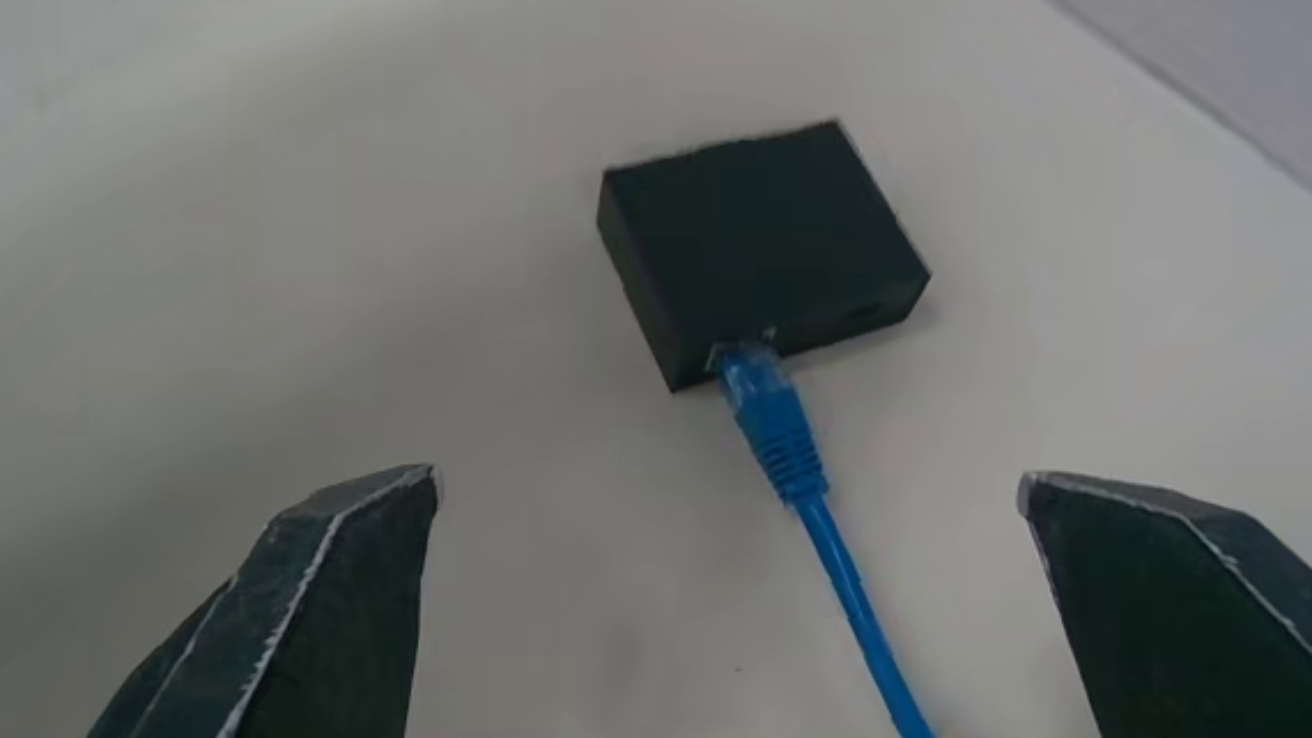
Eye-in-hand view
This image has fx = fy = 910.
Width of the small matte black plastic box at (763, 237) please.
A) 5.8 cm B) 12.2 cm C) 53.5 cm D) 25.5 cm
A
